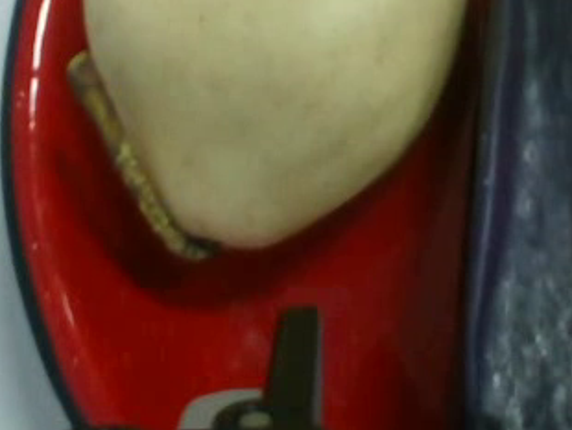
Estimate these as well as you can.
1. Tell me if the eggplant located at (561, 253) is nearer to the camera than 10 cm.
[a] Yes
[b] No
b
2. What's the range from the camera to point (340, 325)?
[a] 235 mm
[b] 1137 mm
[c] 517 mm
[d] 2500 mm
a
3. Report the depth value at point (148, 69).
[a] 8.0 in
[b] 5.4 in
a
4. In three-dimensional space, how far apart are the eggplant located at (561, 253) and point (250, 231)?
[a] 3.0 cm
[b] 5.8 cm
b
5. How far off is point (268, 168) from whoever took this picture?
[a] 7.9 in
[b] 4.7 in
a
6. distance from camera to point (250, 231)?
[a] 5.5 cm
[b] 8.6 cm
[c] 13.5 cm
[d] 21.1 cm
d
